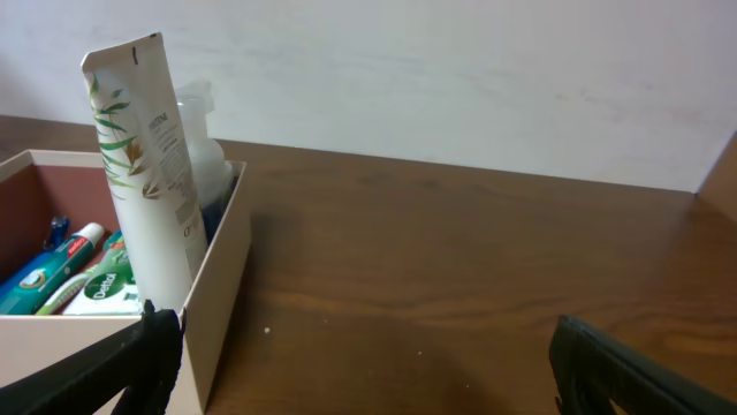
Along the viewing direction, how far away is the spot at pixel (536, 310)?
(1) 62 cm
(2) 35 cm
2
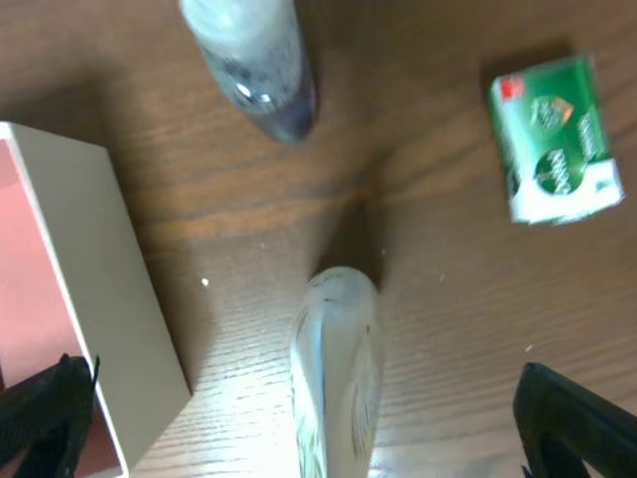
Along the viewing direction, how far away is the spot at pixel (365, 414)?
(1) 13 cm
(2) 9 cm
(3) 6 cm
1
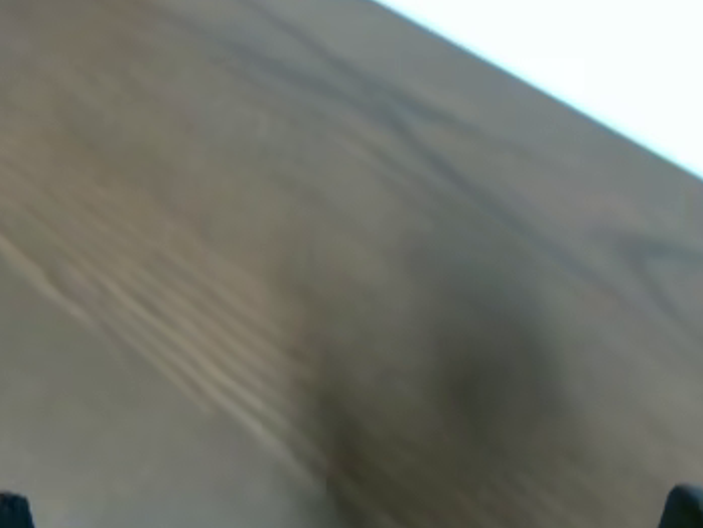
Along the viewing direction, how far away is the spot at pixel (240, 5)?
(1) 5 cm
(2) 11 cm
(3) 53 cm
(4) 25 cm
3
